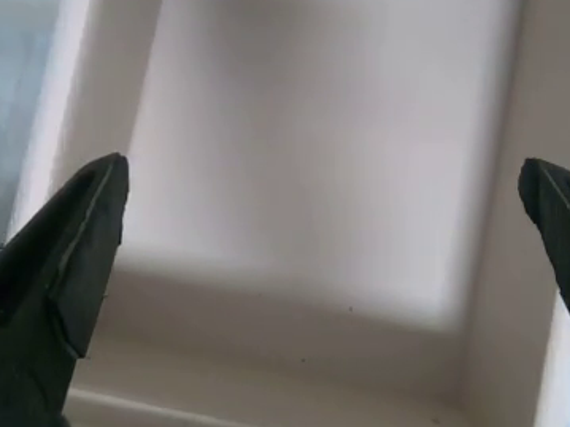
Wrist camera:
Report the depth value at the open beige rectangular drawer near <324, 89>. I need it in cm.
45.3

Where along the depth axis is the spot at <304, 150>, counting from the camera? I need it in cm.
46.1

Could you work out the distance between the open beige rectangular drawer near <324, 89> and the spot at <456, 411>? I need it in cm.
28.9

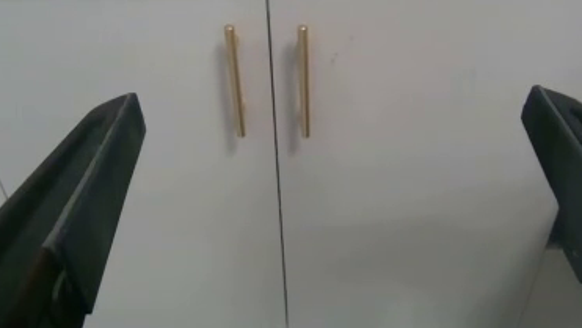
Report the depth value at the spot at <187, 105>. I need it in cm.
63.1

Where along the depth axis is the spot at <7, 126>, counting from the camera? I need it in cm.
66.1

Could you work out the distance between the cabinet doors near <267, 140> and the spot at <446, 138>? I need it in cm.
22.9

